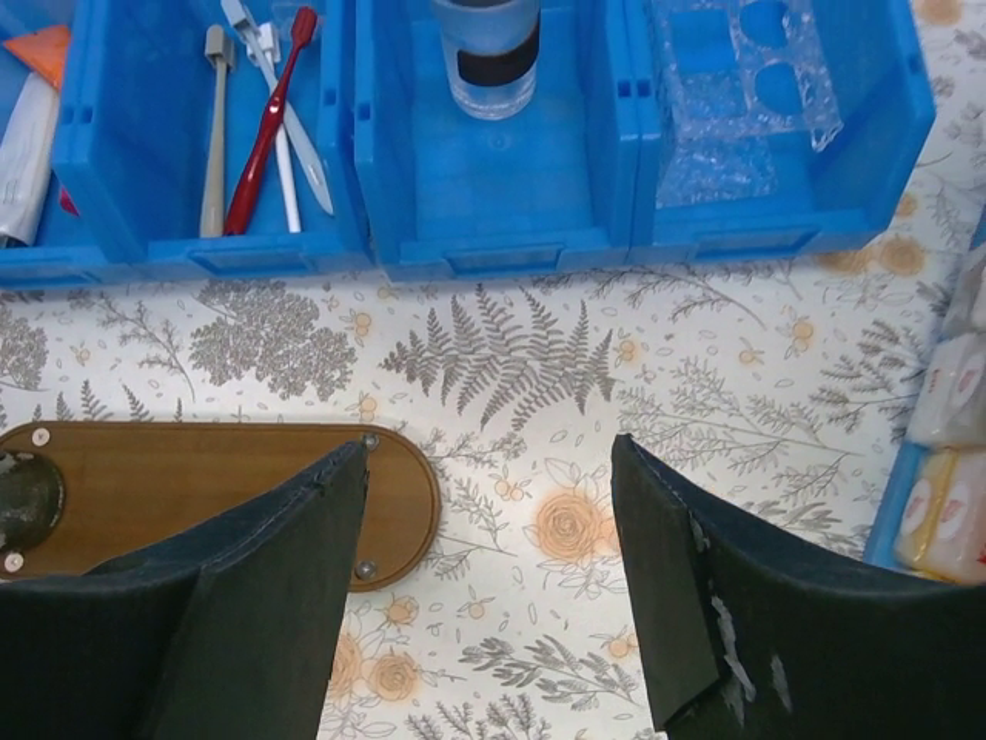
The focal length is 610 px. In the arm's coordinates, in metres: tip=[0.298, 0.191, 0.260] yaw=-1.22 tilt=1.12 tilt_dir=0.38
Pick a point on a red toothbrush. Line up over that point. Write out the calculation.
Red toothbrush: pixel (244, 201)
Where the gripper would land: (520, 499)
Offset right in the picture ≈ -0.193 m
Offset up in the picture ≈ 0.207 m
Picture right, in the arm's axes = (cos(yaw), sin(yaw)) = (cos(-1.22), sin(-1.22)) = (0.344, -0.939)
Picture up, in the arm's axes = (-sin(yaw), cos(yaw)) = (0.939, 0.344)
Move = offset right × picture right + offset up × picture up = -0.193 × (0.344, -0.939) + 0.207 × (0.939, 0.344) = (0.128, 0.252) m
New position = tip + move = (0.298, 0.191) + (0.128, 0.252) = (0.426, 0.443) m
Distance to move = √(0.128² + 0.252²) = 0.283 m
Lined up before moving (within 0.02 m)? 0.283 ≥ 0.02, so no
